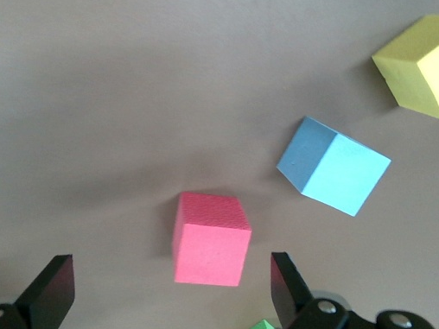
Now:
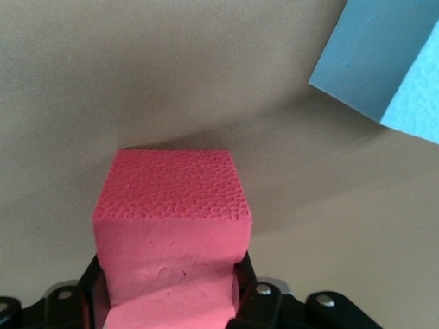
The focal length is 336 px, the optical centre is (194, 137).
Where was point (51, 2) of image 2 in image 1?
[162, 123]
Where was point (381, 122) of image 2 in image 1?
[302, 193]
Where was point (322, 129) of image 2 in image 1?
[283, 189]
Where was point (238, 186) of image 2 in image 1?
[242, 215]
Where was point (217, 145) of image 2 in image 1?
[230, 194]
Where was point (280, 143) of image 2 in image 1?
[261, 195]
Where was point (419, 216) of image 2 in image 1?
[332, 238]
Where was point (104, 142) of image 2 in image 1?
[174, 188]
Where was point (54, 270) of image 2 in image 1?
[131, 258]
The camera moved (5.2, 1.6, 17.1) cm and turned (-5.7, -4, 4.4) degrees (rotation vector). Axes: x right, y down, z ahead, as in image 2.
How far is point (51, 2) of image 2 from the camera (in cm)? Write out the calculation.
Match in image 1: (162, 123)
Lens distortion: small
Without the rotation = (162, 123) rotated by (5.7, 4, -4.4) degrees = (183, 91)
Parallax in x = 183 - 51 = 132 px
Pixels from centre = 183 - 194 = -11 px
Depth = (focal length · move right - pixels from centre · move ahead) / parallax = (336 · 5.2 - (-11) · 17.1) / 132 = (1747.2 - (-188.1)) / 132 = 1935.3 / 132 = 14.7 cm
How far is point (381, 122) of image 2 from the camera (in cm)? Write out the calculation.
Match in image 1: (302, 193)
Lens distortion: small
Without the rotation = (302, 193) rotated by (5.7, 4, -4.4) degrees = (330, 151)
Parallax in x = 330 - 381 = -51 px
Pixels from centre = 330 - 194 = 136 px
Depth = (focal length · move right - pixels from centre · move ahead) / parallax = (336 · 5.2 - 136 · 17.1) / (-51) = (1747.2 - 2325.6) / (-51) = -578.4 / (-51) = 11.3 cm
